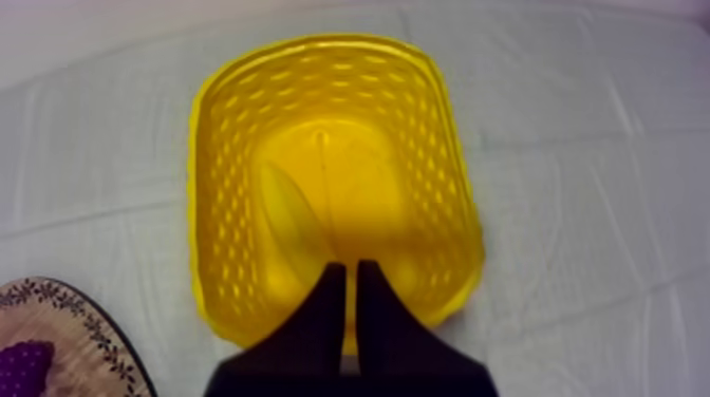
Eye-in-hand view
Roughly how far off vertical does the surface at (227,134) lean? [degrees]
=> 10°
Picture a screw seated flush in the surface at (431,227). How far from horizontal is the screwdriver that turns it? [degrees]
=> 13°
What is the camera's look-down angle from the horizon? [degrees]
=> 73°
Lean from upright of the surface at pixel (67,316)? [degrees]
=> 83°
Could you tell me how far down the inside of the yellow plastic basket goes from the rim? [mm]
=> 106 millimeters
